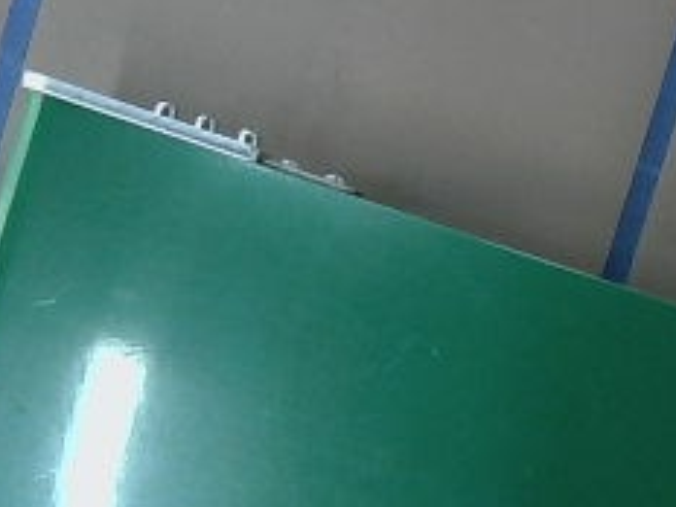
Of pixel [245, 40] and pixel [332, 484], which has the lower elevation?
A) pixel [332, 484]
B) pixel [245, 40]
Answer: B
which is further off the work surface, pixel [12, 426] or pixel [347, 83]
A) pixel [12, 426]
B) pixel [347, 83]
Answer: A
